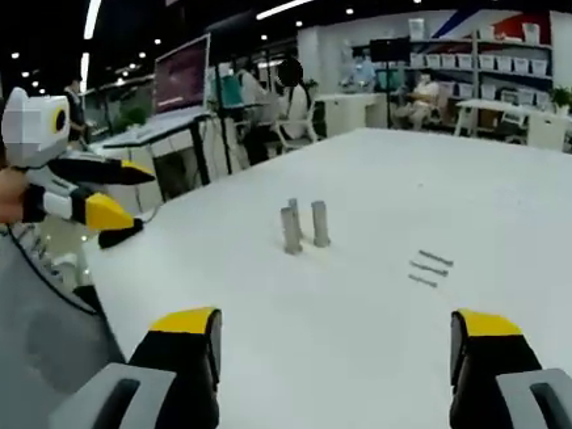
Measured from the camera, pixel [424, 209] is 44.5cm away.
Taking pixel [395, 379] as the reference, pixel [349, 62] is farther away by 481.1cm.
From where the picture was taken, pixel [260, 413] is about 18.3cm away.
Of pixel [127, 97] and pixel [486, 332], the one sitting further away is pixel [127, 97].
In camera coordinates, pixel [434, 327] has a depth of 22.9cm.
